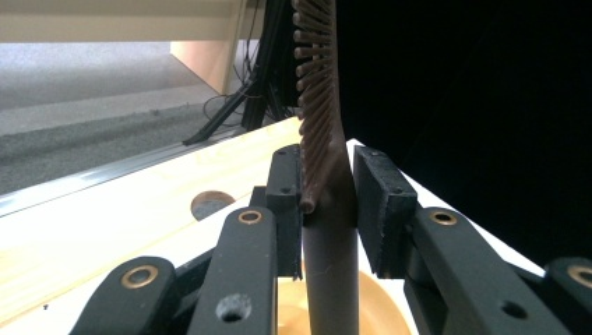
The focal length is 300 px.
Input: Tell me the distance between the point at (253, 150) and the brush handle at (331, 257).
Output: 33.1 cm
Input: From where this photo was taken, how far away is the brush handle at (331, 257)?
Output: 9.3 cm
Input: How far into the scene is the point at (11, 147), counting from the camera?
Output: 108.9 cm
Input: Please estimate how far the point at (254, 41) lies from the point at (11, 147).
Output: 119.9 cm
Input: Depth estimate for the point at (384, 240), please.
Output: 8.0 cm
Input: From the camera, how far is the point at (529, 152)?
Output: 86.0 cm
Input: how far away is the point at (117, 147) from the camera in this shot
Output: 123.8 cm
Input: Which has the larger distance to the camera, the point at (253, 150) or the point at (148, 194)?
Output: the point at (253, 150)
